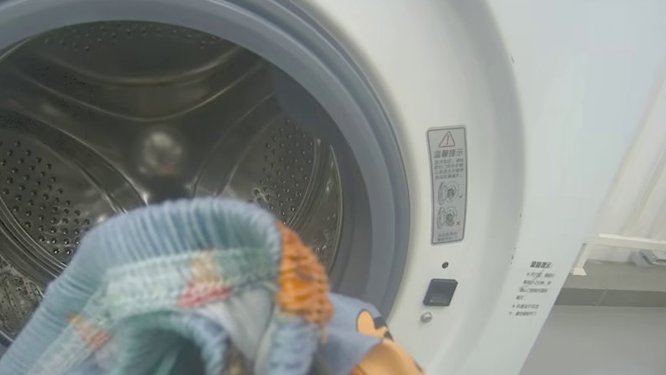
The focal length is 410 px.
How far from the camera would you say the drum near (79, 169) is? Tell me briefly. Roughly 19.9in from the viewpoint.
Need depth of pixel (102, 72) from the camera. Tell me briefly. Depth: 18.8in.
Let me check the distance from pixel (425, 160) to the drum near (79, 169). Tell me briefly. It comes to 18.1in.
